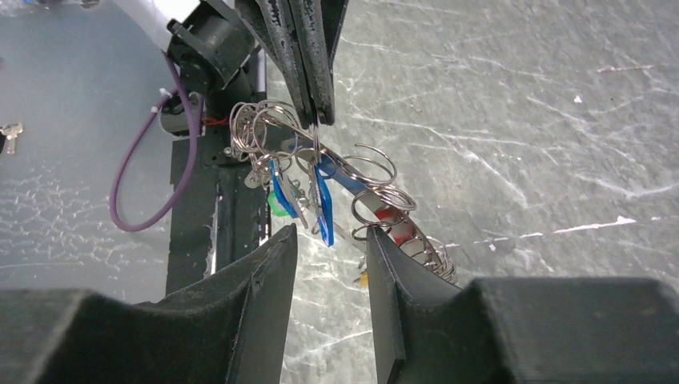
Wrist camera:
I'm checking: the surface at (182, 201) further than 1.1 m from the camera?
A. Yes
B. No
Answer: B
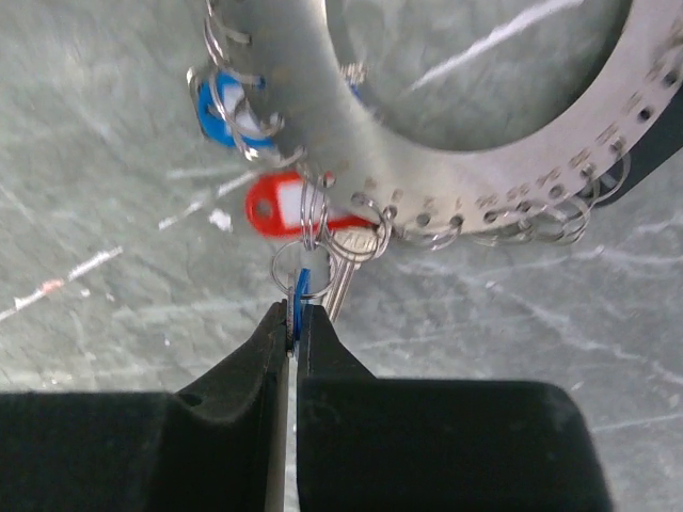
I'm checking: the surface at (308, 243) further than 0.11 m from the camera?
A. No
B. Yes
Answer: B
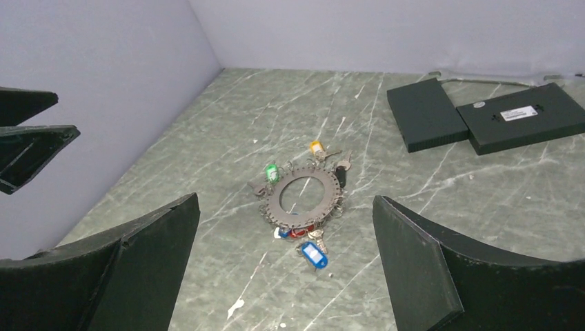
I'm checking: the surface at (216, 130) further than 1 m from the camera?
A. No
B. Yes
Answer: A
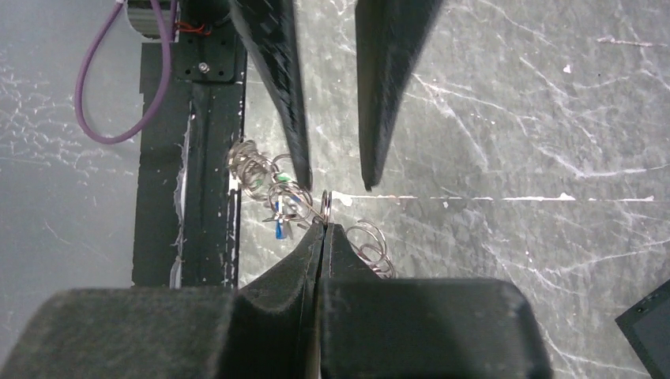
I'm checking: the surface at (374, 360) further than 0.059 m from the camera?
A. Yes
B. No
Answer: B
